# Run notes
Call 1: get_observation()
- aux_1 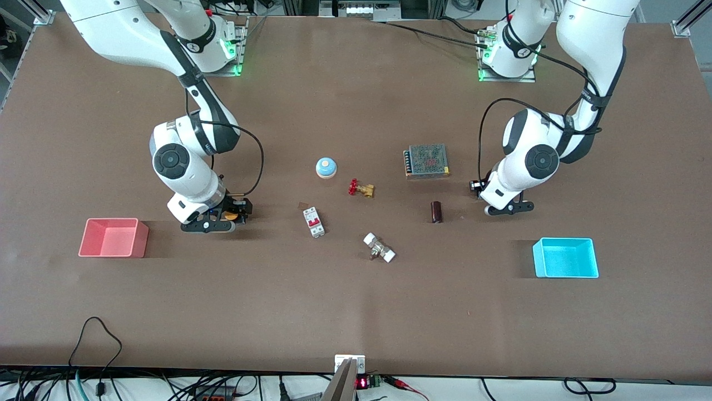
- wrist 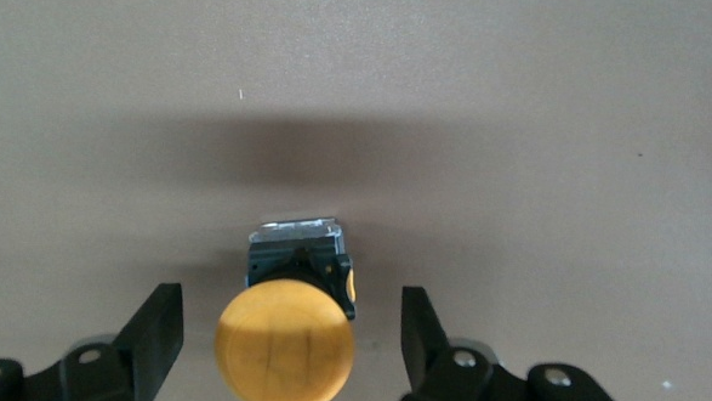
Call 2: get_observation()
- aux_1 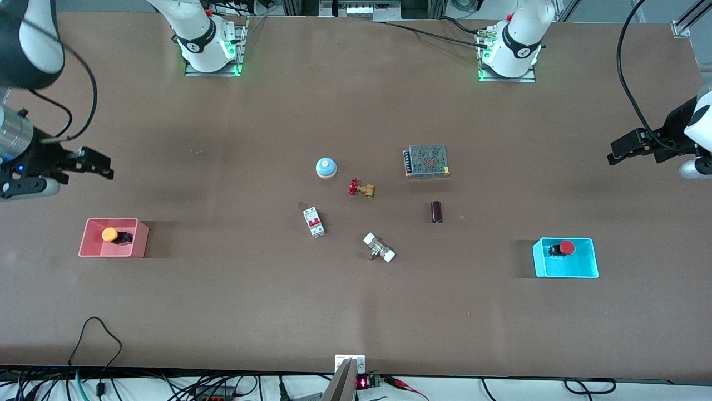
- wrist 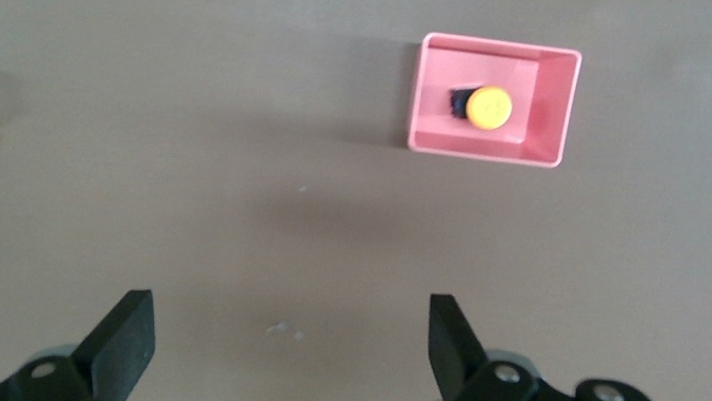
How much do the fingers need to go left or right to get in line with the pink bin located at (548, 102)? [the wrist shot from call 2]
The lateral offset of the pink bin located at (548, 102) from the gripper fingertips is 234 mm right.
